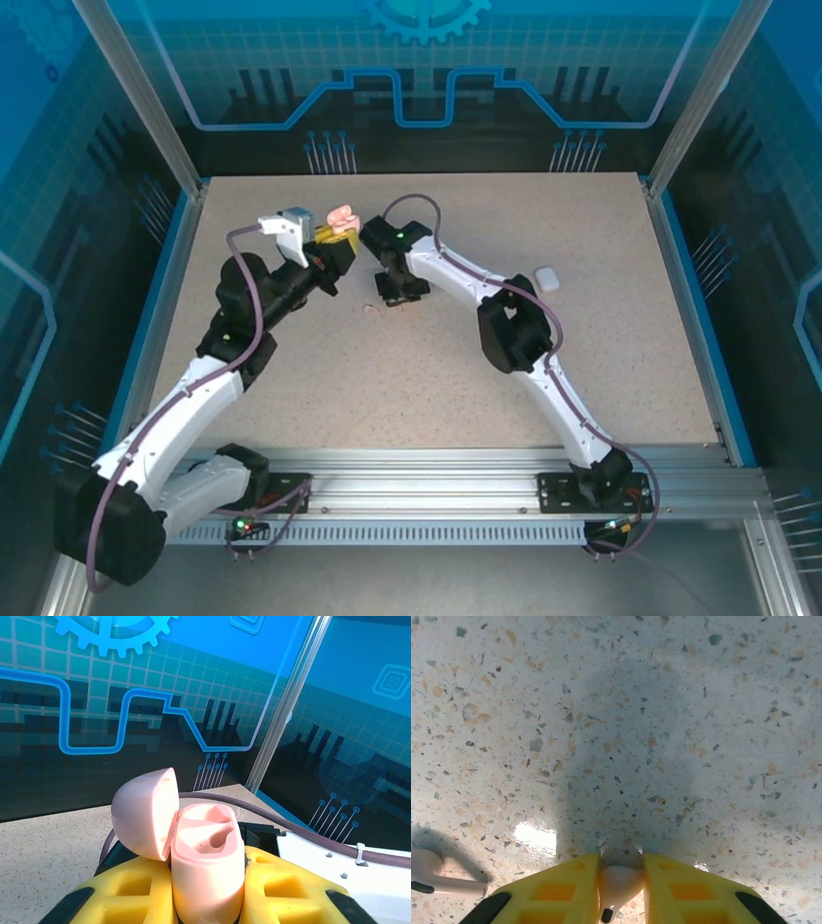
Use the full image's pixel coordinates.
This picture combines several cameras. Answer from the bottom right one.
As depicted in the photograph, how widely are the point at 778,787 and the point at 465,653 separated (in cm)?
10.8

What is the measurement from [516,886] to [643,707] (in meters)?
0.062

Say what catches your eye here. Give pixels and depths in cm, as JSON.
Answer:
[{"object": "pale pink earbud", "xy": [619, 884], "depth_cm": 8.5}]

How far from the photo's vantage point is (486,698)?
79 mm

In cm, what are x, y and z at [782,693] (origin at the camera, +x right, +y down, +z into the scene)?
(5.0, -2.4, 7.5)

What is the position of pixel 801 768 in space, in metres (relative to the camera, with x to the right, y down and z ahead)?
(0.060, -0.001, 0.081)

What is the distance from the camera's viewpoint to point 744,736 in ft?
0.259

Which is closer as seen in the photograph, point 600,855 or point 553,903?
point 553,903

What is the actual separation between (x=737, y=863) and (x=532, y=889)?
0.233ft

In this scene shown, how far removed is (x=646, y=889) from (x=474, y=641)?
92 mm

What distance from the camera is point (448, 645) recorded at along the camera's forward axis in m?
0.075

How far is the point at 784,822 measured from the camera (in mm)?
86

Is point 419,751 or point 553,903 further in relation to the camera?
point 419,751

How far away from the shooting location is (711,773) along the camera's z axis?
8.3cm

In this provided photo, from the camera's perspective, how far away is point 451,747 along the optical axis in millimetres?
84

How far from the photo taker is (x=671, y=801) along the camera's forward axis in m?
0.086

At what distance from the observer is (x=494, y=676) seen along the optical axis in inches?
3.03

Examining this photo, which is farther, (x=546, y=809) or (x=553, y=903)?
(x=546, y=809)
